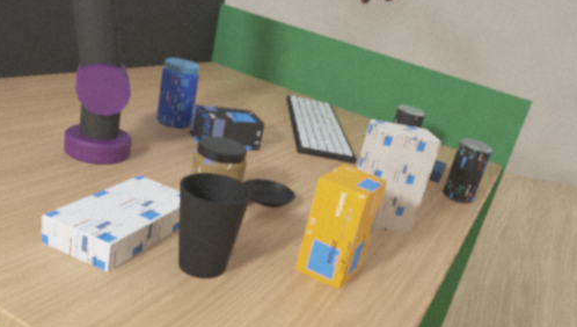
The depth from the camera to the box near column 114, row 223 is 25.2 inches.
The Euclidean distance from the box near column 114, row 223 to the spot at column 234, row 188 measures 5.7 inches.
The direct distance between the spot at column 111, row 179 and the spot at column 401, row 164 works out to 17.5 inches.
